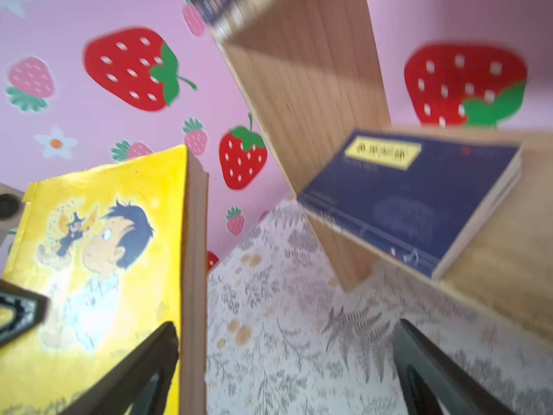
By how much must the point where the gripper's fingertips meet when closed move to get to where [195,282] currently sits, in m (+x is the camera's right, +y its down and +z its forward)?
(-0.056, -0.003, 0.060)

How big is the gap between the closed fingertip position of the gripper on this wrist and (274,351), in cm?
38.8

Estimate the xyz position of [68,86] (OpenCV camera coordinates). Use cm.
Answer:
(-42.7, -23.4, 49.1)

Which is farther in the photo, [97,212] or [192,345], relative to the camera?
[97,212]

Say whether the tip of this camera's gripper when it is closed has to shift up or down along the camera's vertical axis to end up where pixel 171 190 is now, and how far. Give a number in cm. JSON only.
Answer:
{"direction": "up", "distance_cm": 6.0}

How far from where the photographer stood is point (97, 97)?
52.0cm

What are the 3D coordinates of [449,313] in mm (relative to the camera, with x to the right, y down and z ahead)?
(258, 148, 340)

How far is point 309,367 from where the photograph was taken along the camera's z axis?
0.382 metres

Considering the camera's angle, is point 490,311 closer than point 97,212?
Yes

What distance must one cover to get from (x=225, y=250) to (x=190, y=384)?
26.08 inches

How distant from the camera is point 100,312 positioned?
15.3cm

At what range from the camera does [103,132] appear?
0.539 m

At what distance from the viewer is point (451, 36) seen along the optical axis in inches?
13.86

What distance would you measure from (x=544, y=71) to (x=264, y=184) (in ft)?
2.159

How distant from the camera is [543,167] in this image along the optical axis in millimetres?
200

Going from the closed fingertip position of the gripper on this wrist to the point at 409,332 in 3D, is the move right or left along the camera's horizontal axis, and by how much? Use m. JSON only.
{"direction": "right", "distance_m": 0.045}

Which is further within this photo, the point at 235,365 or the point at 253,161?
the point at 253,161

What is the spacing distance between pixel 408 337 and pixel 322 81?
11.34 inches

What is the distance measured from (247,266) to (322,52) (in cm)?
49.5

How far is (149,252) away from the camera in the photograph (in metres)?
0.157

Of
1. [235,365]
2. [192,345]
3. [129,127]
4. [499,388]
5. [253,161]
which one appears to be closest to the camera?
[192,345]

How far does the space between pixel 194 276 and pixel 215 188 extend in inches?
22.79

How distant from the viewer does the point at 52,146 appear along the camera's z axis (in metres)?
0.499

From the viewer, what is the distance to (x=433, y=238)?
0.181 meters

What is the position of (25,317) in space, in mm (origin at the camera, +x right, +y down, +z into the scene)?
(-163, 67, 159)

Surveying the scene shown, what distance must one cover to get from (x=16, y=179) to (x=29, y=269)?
46.2 centimetres

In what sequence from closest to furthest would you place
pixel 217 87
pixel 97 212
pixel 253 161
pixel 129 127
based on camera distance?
pixel 97 212
pixel 129 127
pixel 217 87
pixel 253 161
